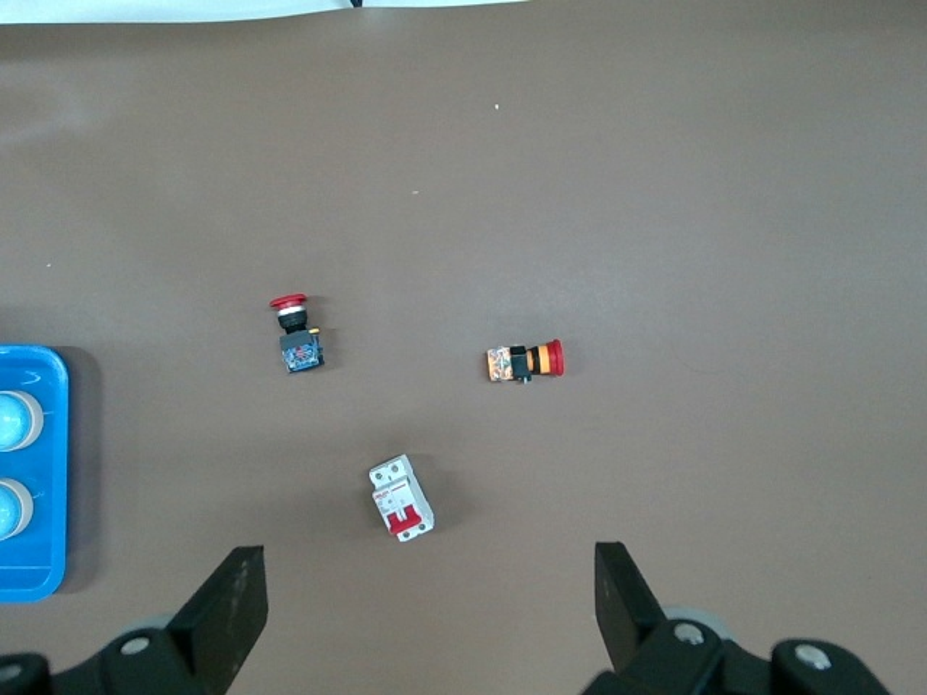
[INFO] required jaw opening for the white circuit breaker: 1.7 in
[INFO] longest side of the white circuit breaker: 3.0 in
